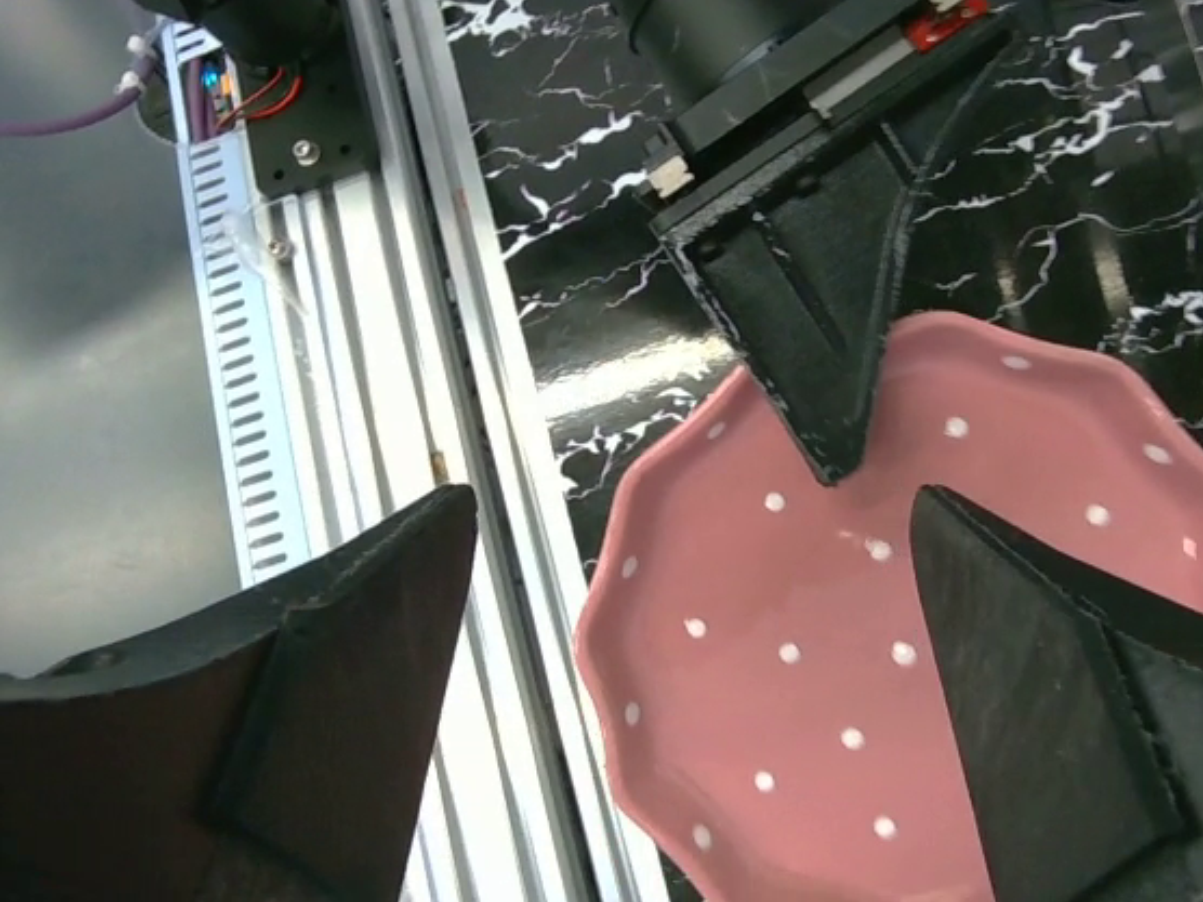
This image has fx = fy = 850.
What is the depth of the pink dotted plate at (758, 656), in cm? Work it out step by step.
Actual size: about 19.6 cm
Edge pixels: (652, 834), (1136, 376)
Apparent size = sqrt((1136 - 652)^2 + (834 - 376)^2) = 666 px
Distance = focal length * actual size / apparent size = 850 * 19.6 / 666 = 25.0 cm
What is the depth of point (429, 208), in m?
0.46
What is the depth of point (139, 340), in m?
0.47
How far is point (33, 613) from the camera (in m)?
0.44
